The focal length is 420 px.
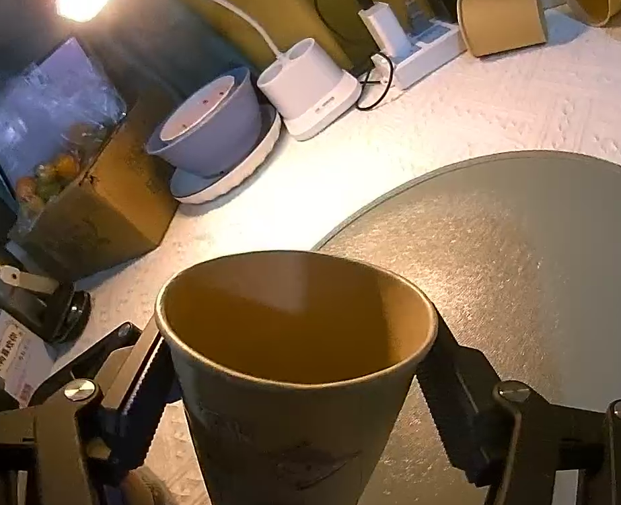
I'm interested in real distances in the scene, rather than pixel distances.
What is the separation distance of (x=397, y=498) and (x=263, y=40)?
1.584 ft

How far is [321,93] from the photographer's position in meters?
0.470

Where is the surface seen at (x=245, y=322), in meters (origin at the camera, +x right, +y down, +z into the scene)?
(-0.021, 0.023, 0.132)

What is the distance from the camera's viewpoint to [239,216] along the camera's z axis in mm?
435

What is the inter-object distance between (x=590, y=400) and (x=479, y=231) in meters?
0.128

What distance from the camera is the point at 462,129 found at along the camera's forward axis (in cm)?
31.6

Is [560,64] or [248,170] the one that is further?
[248,170]

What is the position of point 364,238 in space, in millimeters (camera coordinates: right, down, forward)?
(40, -10, 304)

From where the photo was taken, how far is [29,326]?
1.514ft

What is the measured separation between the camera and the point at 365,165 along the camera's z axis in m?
0.367

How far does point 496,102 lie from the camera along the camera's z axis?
0.309 meters

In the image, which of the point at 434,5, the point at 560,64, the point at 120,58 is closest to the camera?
the point at 560,64

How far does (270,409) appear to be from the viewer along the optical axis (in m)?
0.078

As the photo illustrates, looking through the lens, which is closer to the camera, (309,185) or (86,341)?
(309,185)

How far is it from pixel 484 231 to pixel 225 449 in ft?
0.677

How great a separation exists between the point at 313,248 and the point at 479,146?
0.504 ft

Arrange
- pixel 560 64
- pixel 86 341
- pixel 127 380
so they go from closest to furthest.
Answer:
1. pixel 127 380
2. pixel 560 64
3. pixel 86 341

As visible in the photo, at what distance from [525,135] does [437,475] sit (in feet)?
0.772

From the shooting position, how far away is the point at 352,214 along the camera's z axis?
33.0cm

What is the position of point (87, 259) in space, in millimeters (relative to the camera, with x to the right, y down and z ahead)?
(-313, 18, 527)

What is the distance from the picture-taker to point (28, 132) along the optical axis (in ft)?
1.632

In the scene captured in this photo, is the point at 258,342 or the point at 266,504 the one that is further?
the point at 258,342

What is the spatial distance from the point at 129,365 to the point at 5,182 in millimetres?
629
